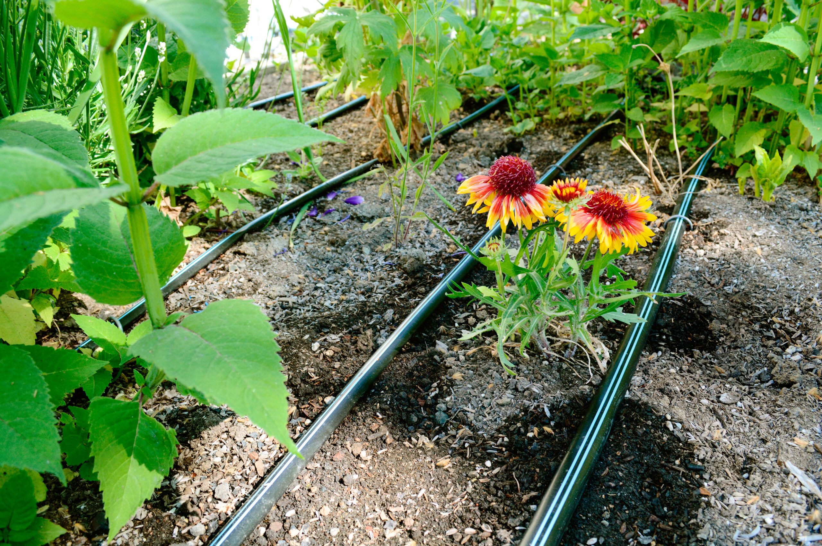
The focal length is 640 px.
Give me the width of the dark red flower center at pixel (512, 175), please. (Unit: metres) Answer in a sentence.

The estimated width of the dark red flower center at pixel (512, 175) is 0.032 meters.

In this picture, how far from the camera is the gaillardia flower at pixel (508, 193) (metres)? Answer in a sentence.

The gaillardia flower at pixel (508, 193) has a depth from the camera of 0.534 meters.

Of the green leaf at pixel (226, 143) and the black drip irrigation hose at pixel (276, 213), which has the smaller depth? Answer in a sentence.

In the comparison between the green leaf at pixel (226, 143) and the black drip irrigation hose at pixel (276, 213), the closer to the camera is the green leaf.

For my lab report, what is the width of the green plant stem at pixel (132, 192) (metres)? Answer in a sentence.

The true width of the green plant stem at pixel (132, 192) is 0.010 meters.

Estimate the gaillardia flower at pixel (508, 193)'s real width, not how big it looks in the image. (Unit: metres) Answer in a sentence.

The estimated width of the gaillardia flower at pixel (508, 193) is 0.073 meters.

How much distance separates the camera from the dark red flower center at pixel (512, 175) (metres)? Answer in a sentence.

The dark red flower center at pixel (512, 175) lies at roughly 0.527 meters from the camera.

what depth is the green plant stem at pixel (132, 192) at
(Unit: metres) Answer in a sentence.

The camera sees the green plant stem at pixel (132, 192) at a depth of 0.374 meters.

